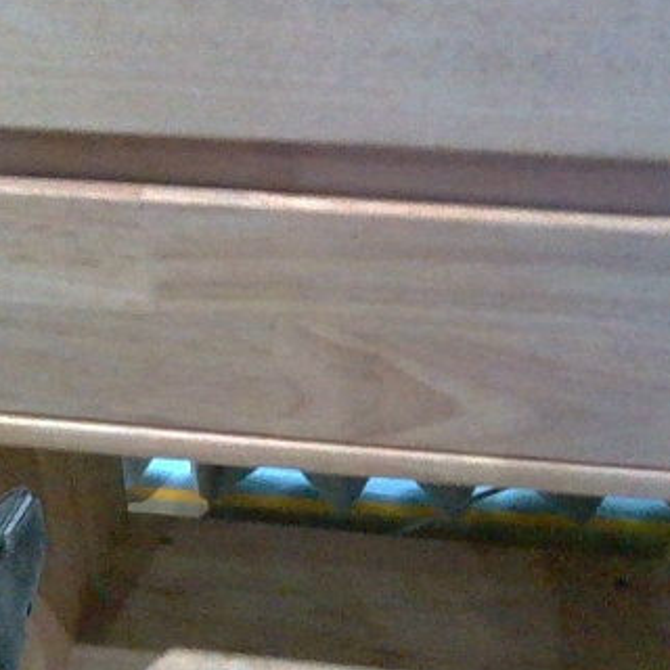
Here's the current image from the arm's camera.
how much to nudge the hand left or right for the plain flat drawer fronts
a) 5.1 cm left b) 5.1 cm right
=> b) 5.1 cm right
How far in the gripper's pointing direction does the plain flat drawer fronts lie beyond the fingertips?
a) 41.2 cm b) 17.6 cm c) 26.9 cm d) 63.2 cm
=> c) 26.9 cm
